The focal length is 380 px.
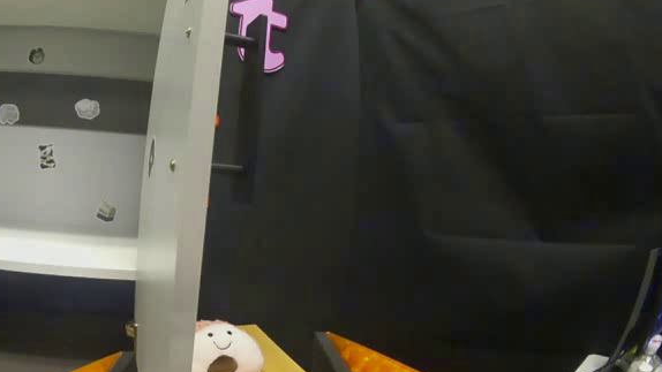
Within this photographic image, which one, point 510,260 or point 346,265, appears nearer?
point 510,260

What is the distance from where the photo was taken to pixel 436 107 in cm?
103.6

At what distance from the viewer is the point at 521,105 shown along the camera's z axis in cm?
88.1

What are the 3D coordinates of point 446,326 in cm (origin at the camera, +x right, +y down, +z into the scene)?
(35.2, 42.8, 93.9)

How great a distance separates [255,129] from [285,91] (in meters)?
0.806

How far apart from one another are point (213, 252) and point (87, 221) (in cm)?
36.6

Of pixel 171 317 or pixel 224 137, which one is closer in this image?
pixel 171 317

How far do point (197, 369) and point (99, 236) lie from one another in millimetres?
326

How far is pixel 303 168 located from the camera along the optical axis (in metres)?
1.020

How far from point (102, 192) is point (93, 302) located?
0.925ft

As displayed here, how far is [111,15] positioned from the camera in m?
0.491

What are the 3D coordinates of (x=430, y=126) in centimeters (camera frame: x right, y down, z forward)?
(29.9, -19.2, 104.4)

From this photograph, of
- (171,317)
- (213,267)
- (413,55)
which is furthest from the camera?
(413,55)

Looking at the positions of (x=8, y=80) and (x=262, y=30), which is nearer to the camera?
(x=262, y=30)

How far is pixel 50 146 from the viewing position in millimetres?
505

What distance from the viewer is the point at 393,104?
3.657ft

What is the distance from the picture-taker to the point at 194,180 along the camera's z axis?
0.178 m

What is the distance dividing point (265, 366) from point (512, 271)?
2.171 ft

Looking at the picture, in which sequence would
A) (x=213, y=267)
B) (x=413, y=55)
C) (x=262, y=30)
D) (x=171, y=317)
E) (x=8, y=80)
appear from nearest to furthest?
(x=171, y=317) < (x=262, y=30) < (x=8, y=80) < (x=213, y=267) < (x=413, y=55)

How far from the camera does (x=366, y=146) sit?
3.780 ft

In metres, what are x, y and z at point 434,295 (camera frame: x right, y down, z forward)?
(0.308, 0.335, 0.978)

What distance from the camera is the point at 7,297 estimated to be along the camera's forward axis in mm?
487

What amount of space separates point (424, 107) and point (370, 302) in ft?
2.189
